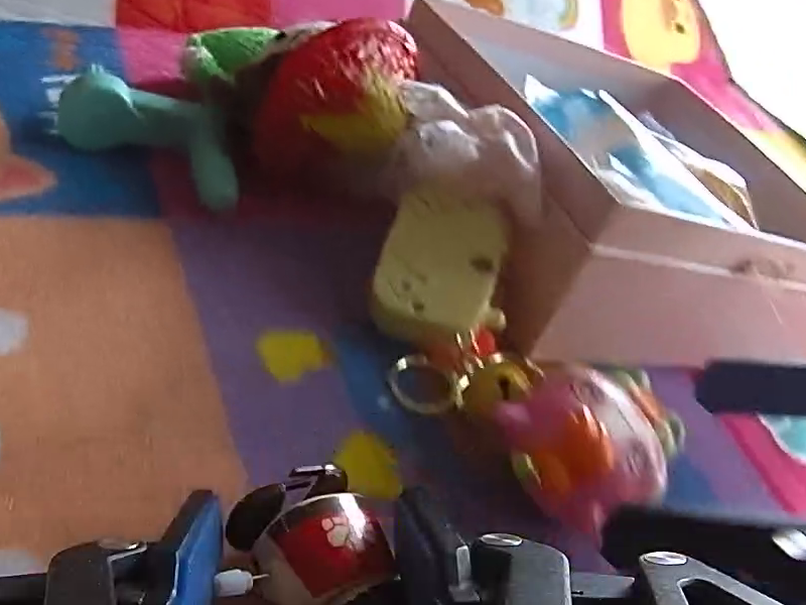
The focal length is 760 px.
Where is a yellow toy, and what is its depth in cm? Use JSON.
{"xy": [438, 269], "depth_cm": 24.2}
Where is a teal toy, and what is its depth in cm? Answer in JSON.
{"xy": [102, 110], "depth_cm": 27.3}
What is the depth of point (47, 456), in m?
0.176
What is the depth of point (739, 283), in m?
0.257
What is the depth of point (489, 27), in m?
0.378
